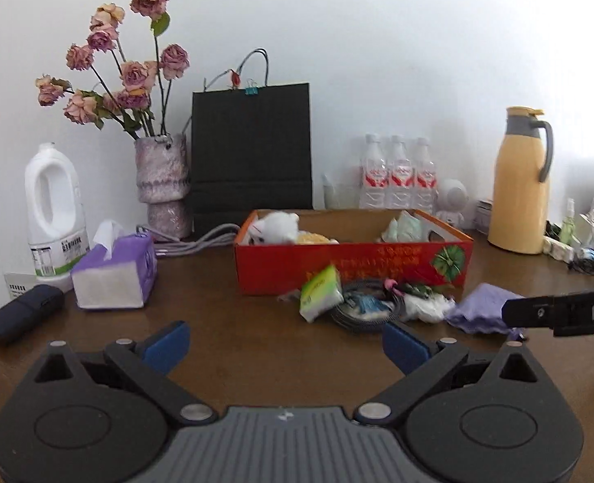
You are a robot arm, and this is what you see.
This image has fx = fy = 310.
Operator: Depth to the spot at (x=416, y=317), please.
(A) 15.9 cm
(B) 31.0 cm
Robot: (B) 31.0 cm
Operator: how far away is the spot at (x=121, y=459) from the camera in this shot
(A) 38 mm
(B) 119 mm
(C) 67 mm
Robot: (A) 38 mm
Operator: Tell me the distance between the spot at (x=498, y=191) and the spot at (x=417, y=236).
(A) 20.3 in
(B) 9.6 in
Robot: (B) 9.6 in
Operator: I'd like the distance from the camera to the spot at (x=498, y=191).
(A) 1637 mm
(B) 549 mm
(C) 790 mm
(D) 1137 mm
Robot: (B) 549 mm
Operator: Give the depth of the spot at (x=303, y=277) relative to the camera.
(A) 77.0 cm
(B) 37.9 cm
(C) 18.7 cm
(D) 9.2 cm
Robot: (B) 37.9 cm
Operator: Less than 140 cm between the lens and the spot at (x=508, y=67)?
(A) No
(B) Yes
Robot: (B) Yes
